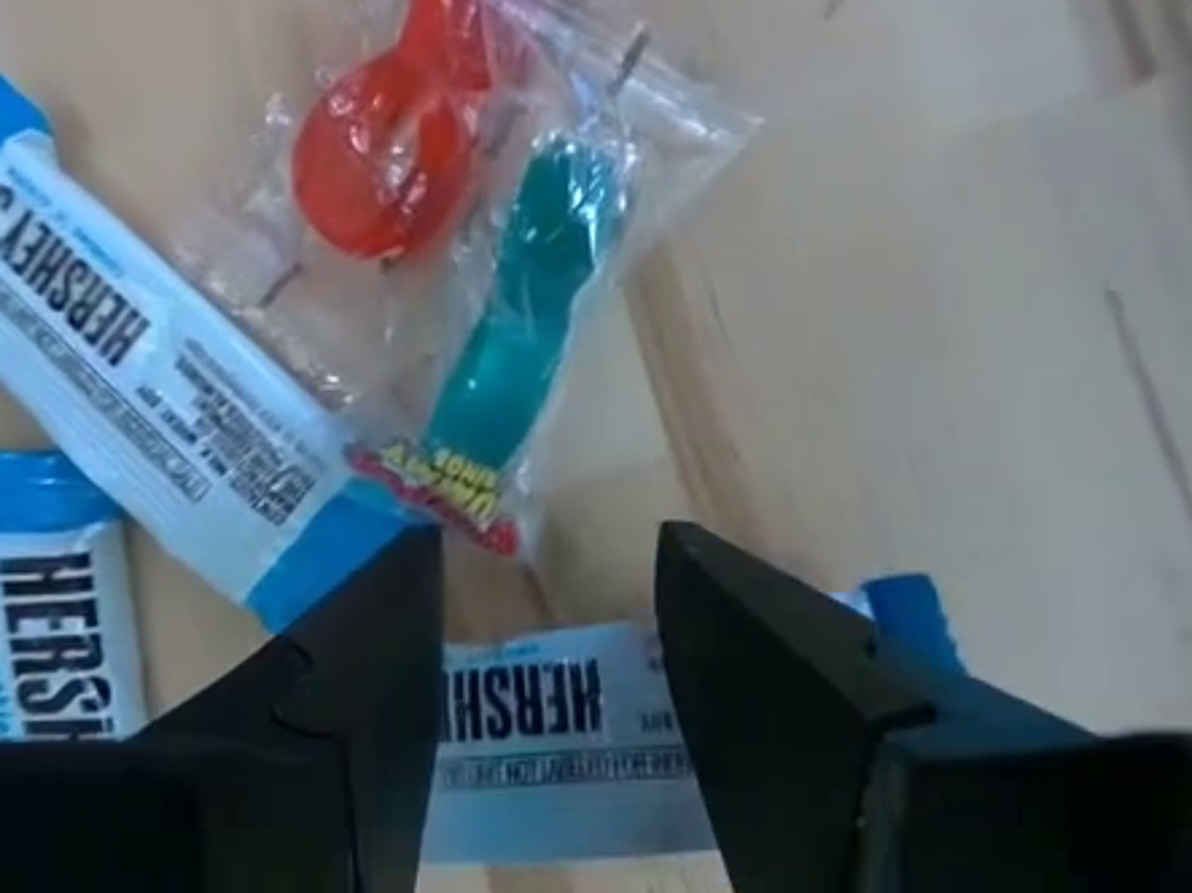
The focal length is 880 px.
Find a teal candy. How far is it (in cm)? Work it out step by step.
Pixel: (566, 211)
Endpoints: (474, 459), (592, 150)
Apparent span = sqrt((592 - 474)**2 + (459 - 150)**2) = 331 px
Real span ~ 4.2 cm
Distance = focal length * real span / apparent span = 880 * 4.2 / 331 = 11.2 cm
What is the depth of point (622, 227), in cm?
11.8
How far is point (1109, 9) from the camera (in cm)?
10.8
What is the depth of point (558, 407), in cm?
12.3
